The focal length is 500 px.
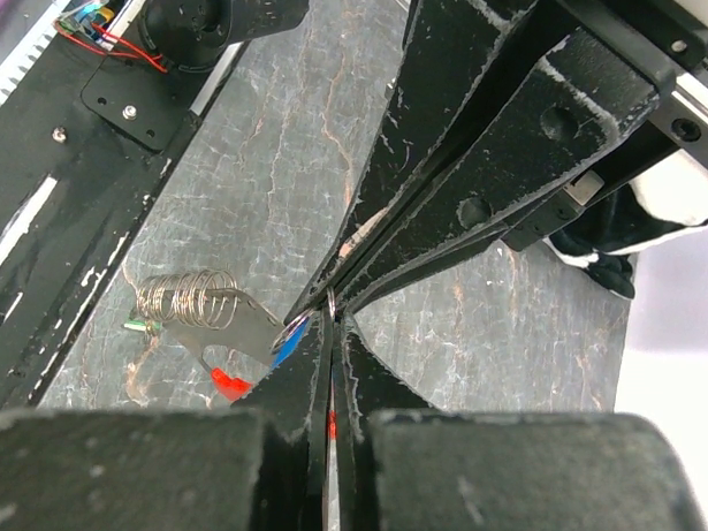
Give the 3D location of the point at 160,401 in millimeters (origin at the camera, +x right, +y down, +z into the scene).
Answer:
(-147, 103, 373)

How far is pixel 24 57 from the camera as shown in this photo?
0.34 m

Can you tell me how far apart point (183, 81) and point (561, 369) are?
22.82 inches

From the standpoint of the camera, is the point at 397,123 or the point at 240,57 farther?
the point at 240,57

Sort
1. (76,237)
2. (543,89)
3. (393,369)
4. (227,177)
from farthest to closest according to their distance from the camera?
(393,369) → (227,177) → (76,237) → (543,89)

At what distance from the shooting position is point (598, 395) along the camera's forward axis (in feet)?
2.38

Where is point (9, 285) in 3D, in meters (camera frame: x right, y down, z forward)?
(-0.230, 0.013, 0.323)

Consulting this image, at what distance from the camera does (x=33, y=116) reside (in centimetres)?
33.9

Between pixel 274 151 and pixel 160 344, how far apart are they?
198mm

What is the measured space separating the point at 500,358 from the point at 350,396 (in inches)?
22.08

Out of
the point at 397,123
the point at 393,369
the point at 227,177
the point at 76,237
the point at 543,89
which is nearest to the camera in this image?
the point at 543,89

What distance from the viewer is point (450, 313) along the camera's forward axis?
566mm

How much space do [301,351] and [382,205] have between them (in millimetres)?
51

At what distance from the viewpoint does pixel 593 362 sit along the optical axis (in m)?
0.73

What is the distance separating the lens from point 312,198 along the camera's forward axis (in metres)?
0.47

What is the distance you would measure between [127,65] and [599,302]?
2.267ft

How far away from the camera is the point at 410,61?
0.370 feet

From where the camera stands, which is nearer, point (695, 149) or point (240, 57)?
point (695, 149)

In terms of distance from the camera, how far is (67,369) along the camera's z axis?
339 mm

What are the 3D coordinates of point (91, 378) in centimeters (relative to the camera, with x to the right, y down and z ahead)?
(-18.7, 8.0, 34.7)

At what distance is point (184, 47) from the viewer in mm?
371

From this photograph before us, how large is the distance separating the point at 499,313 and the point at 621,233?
167 millimetres

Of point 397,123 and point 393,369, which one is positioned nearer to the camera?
point 397,123
